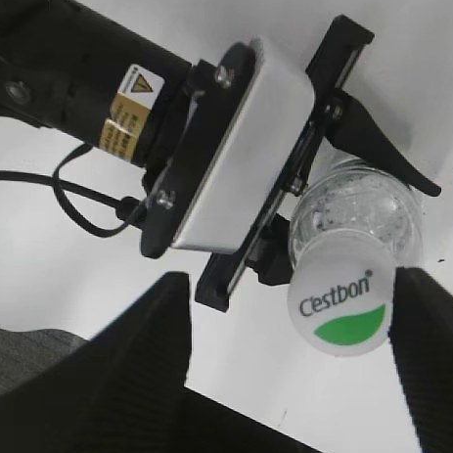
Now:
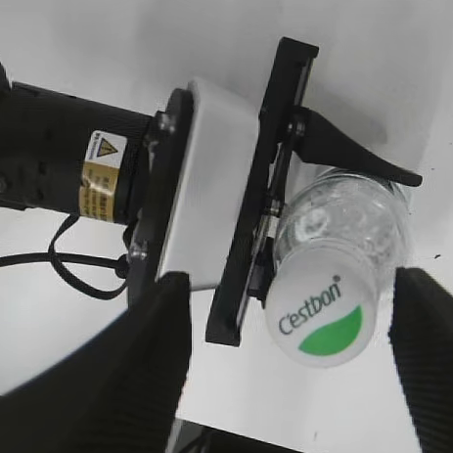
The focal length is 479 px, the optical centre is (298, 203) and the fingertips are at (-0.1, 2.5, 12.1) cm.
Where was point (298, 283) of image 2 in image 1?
[328, 269]
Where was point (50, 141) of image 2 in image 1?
[86, 64]
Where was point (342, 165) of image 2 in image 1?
[368, 159]
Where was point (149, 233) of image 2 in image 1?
[177, 184]
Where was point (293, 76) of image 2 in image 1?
[340, 58]
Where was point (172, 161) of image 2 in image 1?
[219, 118]
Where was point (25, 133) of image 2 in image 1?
[63, 50]
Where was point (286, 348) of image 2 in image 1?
[301, 329]
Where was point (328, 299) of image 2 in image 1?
[355, 291]
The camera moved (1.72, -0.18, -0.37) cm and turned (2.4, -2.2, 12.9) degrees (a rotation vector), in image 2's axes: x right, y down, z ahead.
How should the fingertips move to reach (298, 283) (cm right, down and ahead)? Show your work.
In image 1: (328, 269)
Lens distortion: small
With the camera's turn undone = (328, 269) rotated by (-2.4, 2.2, -12.9) degrees = (363, 279)
Disparity in x = 363 - 298 = 65 px
Pixels from centre = 363 - 298 = 65 px
Depth = (focal length * move right - pixels from centre * move ahead) / disparity = (479 * 1.72 - 65 * (-0.37)) / 65 = (823.88 - (-24.05)) / 65 = 847.93 / 65 = 13.0 cm
Right of the camera = (x - centre x) * depth / focal length = (298 - 298) * 13.0 / 479 = 0.0 cm
Down from the camera = (y - centre y) * depth / focal length = (283 - 203) * 13.0 / 479 = 2.2 cm
Offset = (right, down, depth) - fingertips = (0.0, 2.2, 13.0) - (-0.1, 2.5, 12.1) = (0.1, -0.3, 0.9) cm
Would the fingertips close on that exact spot? maybe
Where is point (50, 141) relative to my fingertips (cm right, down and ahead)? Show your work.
In image 1: (86, 64)
Lens distortion: small
With the camera's turn undone = (86, 64) rotated by (-2.4, 2.2, -12.9) degrees = (87, 135)
Disparity in x = 87 - 50 = 37 px
Pixels from centre = 87 - 298 = -211 px
Depth = (focal length * move right - pixels from centre * move ahead) / disparity = (479 * 1.72 - (-211) * (-0.37)) / 37 = (823.88 - 78.07) / 37 = 745.81 / 37 = 20.2 cm
Right of the camera ≈ -10.3 cm
Down from the camera ≈ -2.6 cm
Offset = (right, down, depth) - fingertips = (-10.3, -2.6, 20.2) - (-0.1, 2.5, 12.1) = (-10.2, -5.1, 8.1) cm
Would the fingertips close on that exact spot? no
